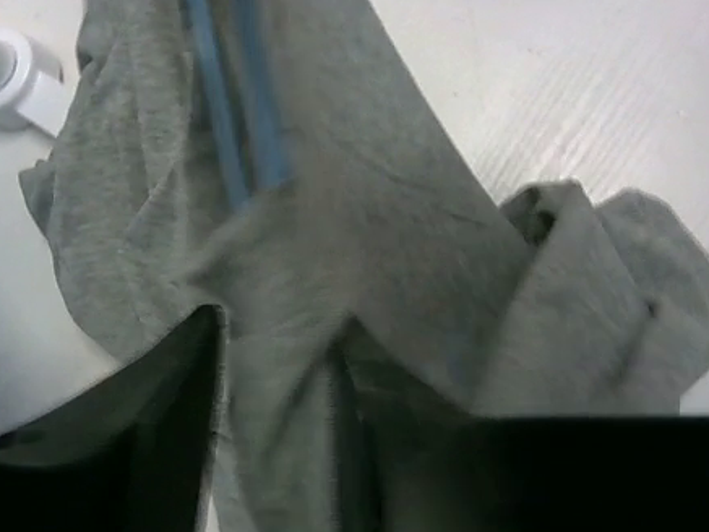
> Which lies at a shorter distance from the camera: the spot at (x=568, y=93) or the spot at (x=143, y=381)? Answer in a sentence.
I'd say the spot at (x=143, y=381).
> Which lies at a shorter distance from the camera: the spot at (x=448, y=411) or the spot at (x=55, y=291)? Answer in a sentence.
I'd say the spot at (x=448, y=411).
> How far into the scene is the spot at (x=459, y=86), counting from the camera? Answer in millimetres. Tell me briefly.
335 mm.
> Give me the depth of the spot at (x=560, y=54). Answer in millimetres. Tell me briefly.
Looks like 330 mm.
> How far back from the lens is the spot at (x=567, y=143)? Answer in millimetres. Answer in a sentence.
The spot at (x=567, y=143) sits about 319 mm away.
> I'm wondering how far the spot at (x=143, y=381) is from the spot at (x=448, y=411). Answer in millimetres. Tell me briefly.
Around 45 mm, point to point.
